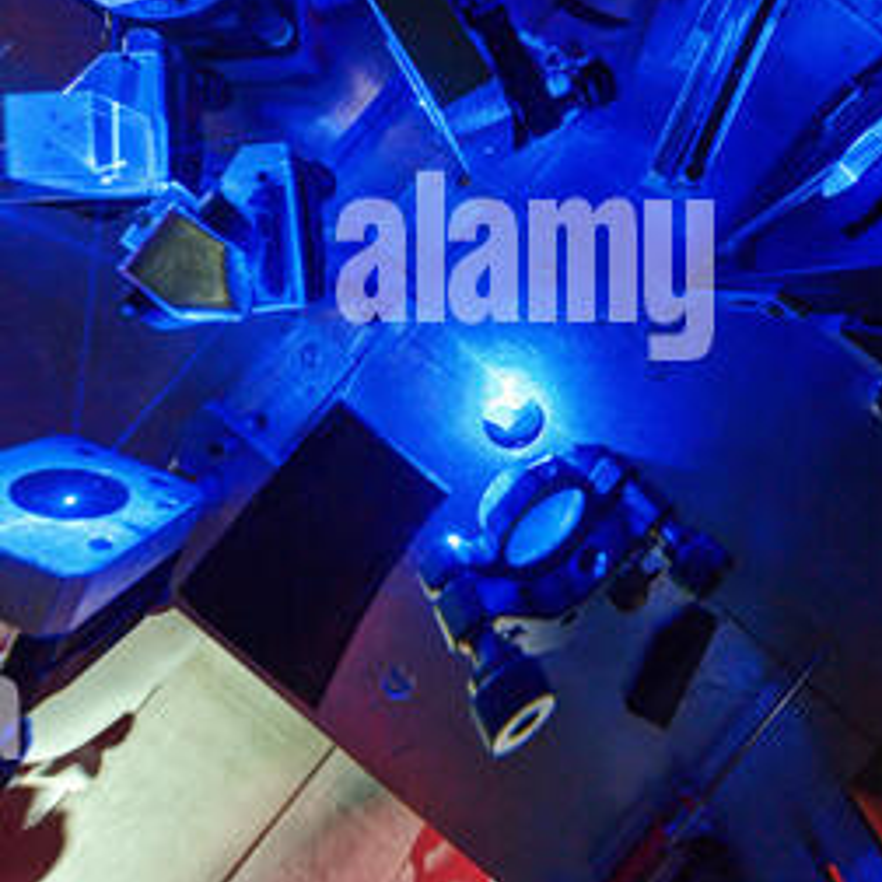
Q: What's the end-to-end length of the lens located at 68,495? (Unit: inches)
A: 1.0 inches.
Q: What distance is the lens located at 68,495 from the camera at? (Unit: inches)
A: 8.0 inches.
